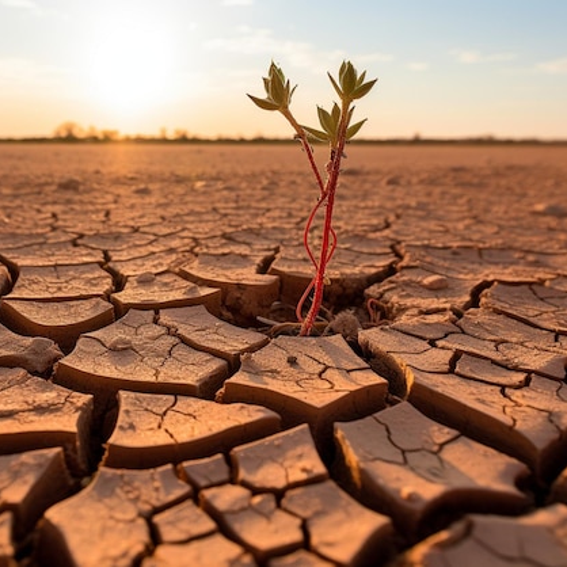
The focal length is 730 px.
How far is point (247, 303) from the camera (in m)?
0.630
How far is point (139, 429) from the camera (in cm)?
40.7
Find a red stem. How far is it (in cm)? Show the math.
Position in the image: (327, 231)
Endpoints: (308, 334), (343, 103)
Size in pixels = sqrt((343 - 308)^2 + (334 - 103)^2) = 234 px
Actual size ≈ 17.4 cm
Depth = focal length * actual size / size in pixels = 730 * 17.4 / 234 = 54.3 cm
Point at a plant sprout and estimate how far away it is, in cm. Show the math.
Position in the image: (327, 186)
Endpoints: (305, 335), (343, 61)
Size in pixels = sqrt((343 - 305)^2 + (335 - 61)^2) = 277 px
Actual size ≈ 18.3 cm
Depth = focal length * actual size / size in pixels = 730 * 18.3 / 277 = 48.2 cm
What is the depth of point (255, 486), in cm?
36.5
